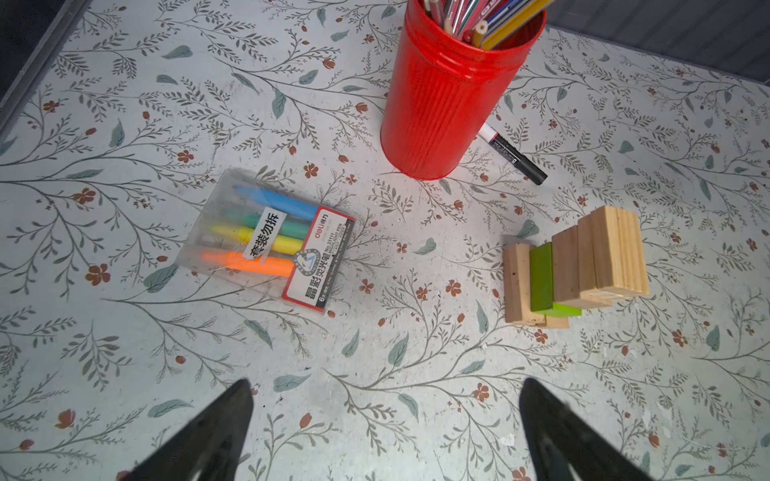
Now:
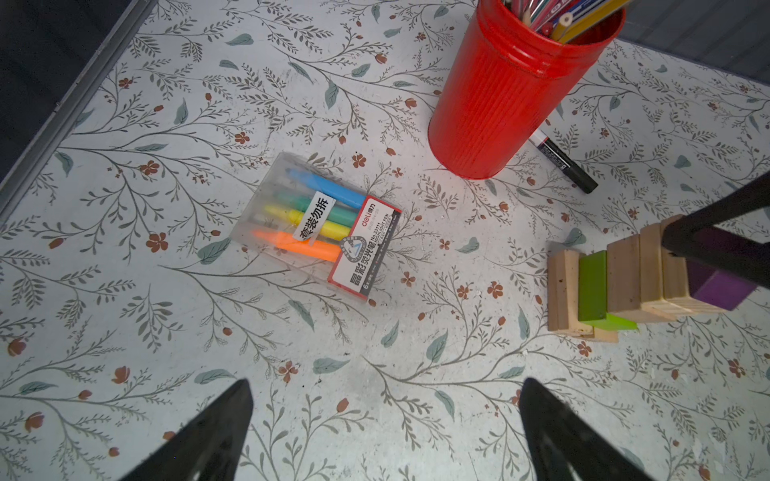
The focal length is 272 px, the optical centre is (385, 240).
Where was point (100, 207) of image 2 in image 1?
[31, 243]
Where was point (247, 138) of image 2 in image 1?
[191, 157]
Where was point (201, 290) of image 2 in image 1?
[150, 320]
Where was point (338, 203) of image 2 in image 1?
[290, 217]
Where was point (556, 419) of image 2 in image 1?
on the gripper
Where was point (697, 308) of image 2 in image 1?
[626, 293]
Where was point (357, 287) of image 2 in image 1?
[313, 301]
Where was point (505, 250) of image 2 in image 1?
[462, 248]
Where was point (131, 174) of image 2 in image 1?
[64, 204]
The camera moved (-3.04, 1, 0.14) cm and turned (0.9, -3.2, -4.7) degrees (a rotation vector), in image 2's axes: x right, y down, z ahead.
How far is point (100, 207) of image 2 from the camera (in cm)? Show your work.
In image 1: (31, 243)
Lens distortion: small
Without the rotation = (31, 243) rotated by (-0.9, 3.2, 4.7) degrees = (70, 220)
Disparity in x = 70 - 100 = -30 px
Pixels from centre = 70 - 385 = -315 px
Depth = (focal length * move right - pixels from centre * move ahead) / disparity = (272 * (-3.04) - (-315) * 0.14) / (-30) = (-826.88 - (-44.1)) / (-30) = -782.78 / (-30) = 26.1 cm
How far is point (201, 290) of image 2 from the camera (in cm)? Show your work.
In image 1: (150, 320)
Lens distortion: small
Without the rotation = (150, 320) rotated by (-0.9, 3.2, 4.7) degrees = (169, 303)
Disparity in x = 169 - 201 = -32 px
Pixels from centre = 169 - 385 = -216 px
Depth = (focal length * move right - pixels from centre * move ahead) / disparity = (272 * (-3.04) - (-216) * 0.14) / (-32) = (-826.88 - (-30.24)) / (-32) = -796.64 / (-32) = 24.9 cm
